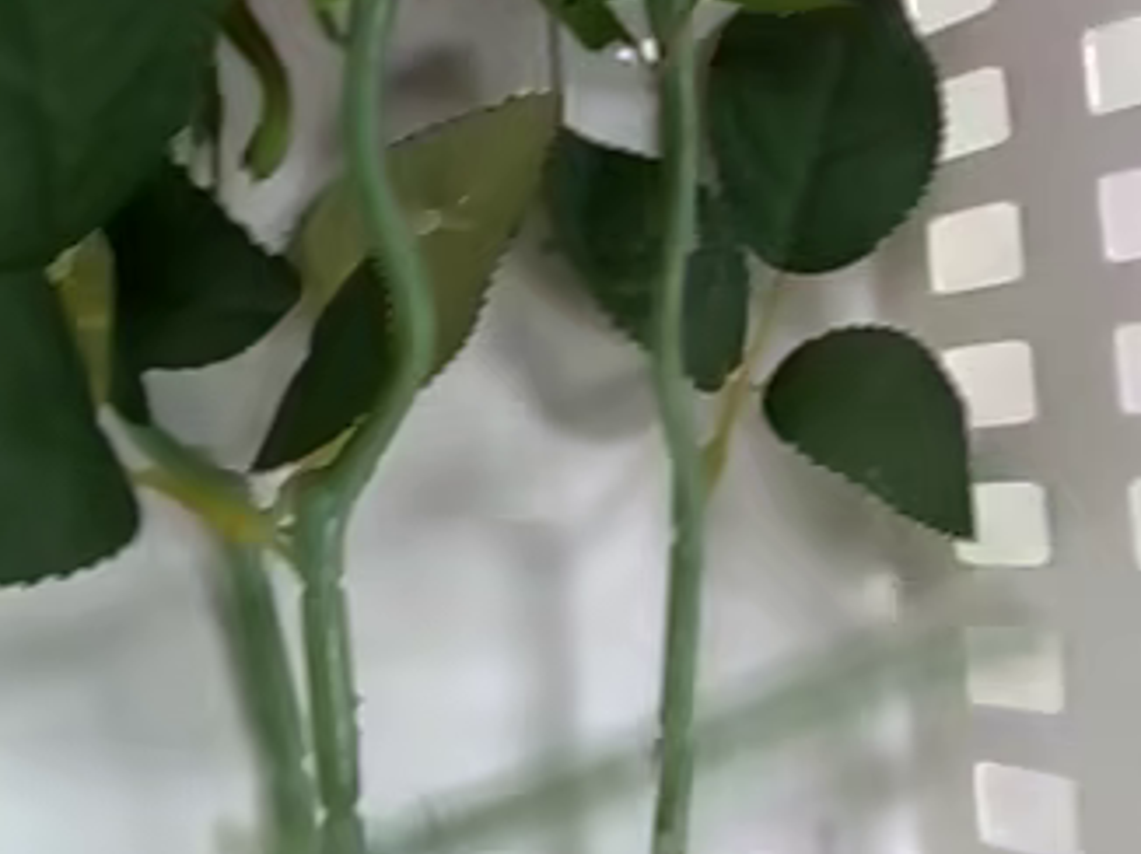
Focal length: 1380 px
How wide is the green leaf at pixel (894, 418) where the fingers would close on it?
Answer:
3.6cm
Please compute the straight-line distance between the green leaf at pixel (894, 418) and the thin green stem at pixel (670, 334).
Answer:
4.9cm
